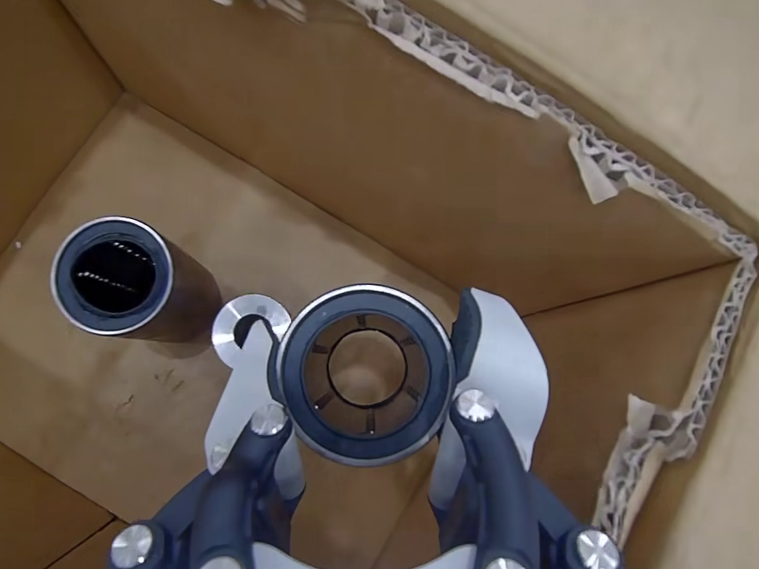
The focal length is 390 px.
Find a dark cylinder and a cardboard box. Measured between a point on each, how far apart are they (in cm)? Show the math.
Dark cylinder: pixel (121, 278), depth ≈ 16.9 cm
Cardboard box: pixel (591, 125), depth ≈ 9.4 cm
Offset in the image plane ≈ 17.2 cm
Depth offset = 16.9 - 9.4 = 7.5 cm
Straight-line distance = √(offset in the image plane² + depth offset²) = √(17.2² + 7.5²) = 18.8 cm
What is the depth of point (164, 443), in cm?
21.5
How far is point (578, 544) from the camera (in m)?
0.066
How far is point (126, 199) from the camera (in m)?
0.227
